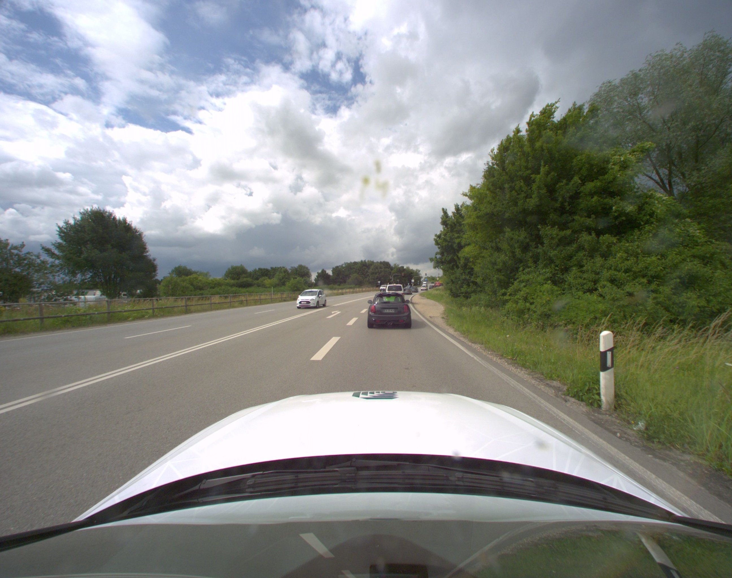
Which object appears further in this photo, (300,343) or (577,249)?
(577,249)

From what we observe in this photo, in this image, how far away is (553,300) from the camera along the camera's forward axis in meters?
7.99

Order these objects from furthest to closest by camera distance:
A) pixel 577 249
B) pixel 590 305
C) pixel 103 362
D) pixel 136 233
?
pixel 136 233
pixel 577 249
pixel 590 305
pixel 103 362

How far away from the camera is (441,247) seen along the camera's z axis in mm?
26374

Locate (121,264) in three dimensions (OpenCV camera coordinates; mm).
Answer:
(-33373, -3042, 36581)

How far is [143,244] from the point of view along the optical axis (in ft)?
130

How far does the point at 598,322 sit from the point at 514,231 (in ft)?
22.5

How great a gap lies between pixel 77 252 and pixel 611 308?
50600 millimetres

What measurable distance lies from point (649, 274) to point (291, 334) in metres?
11.2

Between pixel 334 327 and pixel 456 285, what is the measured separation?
15615mm

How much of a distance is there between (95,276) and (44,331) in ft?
110

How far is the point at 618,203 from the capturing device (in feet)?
30.9

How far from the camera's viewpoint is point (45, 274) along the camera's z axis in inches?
817

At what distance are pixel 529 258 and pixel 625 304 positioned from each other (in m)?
4.60

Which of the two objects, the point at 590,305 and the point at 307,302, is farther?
the point at 307,302

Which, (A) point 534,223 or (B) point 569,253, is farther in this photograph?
(A) point 534,223

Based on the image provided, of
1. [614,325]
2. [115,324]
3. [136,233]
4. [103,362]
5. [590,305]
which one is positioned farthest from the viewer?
[136,233]

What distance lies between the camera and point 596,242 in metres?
10.2

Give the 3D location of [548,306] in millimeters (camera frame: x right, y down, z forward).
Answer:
(6027, 630, 9310)

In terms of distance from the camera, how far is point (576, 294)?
796 cm

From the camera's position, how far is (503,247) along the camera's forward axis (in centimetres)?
1215

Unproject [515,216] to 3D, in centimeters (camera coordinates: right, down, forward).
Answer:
(644, -310, 1218)

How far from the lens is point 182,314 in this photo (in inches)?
692
